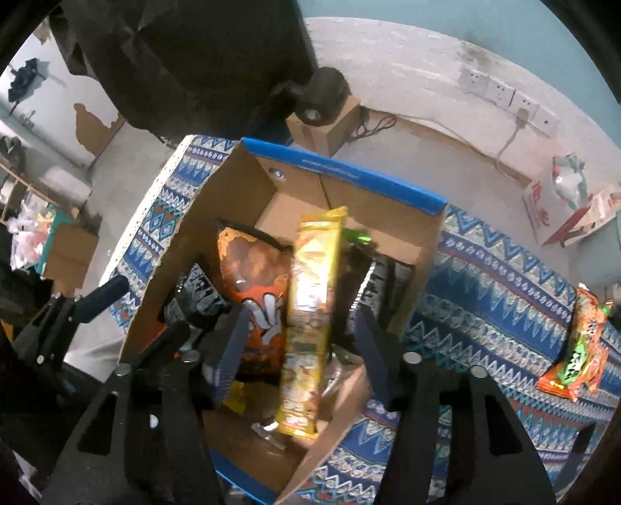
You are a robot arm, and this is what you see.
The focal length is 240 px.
camera to the patterned cloth at pixel 485,279 distance pls
Use inches.
About 8.6 inches.
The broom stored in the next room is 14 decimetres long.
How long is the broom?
The broom is 14 decimetres long.
Quick one: the spot at 162,329 or the spot at 213,315, which is farther out from the camera?
The more distant is the spot at 162,329.
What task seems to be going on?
A robot seems to be packing snack packets into a box or taking them out.
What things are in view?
An open cardboard box, several snack packets, a patterned blue cloth, black robot grippers, wall sockets and a cable are in view.
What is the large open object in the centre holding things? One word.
Box
